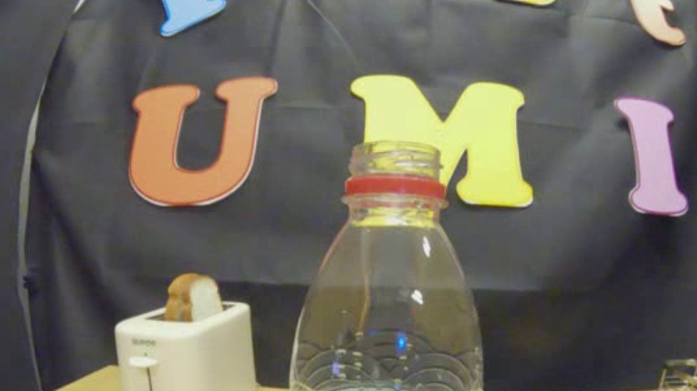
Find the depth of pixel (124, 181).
786 millimeters or so.

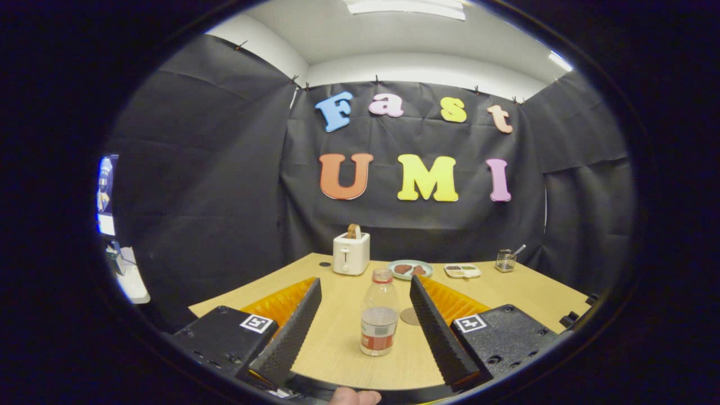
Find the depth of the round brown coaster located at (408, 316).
372 millimeters or so.

